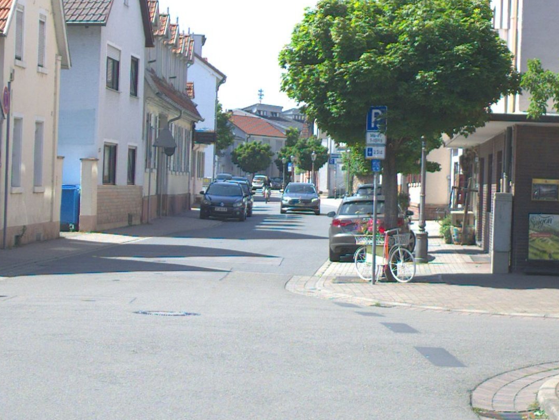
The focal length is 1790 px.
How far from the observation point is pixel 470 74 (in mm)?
29646

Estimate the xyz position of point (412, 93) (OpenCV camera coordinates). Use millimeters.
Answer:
(2239, -1944, 29958)

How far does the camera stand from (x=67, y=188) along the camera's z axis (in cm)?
4368

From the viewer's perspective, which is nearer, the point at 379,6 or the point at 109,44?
the point at 379,6

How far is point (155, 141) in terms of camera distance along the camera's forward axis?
192ft

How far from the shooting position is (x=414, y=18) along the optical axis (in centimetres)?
3030

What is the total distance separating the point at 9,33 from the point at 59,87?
4.96 m

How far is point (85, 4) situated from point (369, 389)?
37.9 meters

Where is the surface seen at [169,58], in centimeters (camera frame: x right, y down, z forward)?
(-408, -559, 6607)

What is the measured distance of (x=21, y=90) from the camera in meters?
37.6

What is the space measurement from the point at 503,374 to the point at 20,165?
24.0m

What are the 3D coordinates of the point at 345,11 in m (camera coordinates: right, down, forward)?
(1.15, -3.40, 30.85)

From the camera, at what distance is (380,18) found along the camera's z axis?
3033 centimetres

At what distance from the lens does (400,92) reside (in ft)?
98.1

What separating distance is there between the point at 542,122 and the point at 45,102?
42.8 ft

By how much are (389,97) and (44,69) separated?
12993 millimetres

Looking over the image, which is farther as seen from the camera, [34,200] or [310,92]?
[34,200]

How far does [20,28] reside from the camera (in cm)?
3751

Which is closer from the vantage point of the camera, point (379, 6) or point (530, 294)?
point (530, 294)

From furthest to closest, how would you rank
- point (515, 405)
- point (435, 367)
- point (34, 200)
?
point (34, 200)
point (435, 367)
point (515, 405)

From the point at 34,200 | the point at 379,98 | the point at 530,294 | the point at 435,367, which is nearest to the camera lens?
the point at 435,367

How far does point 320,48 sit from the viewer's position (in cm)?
3122

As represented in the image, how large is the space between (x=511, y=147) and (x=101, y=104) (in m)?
14.6
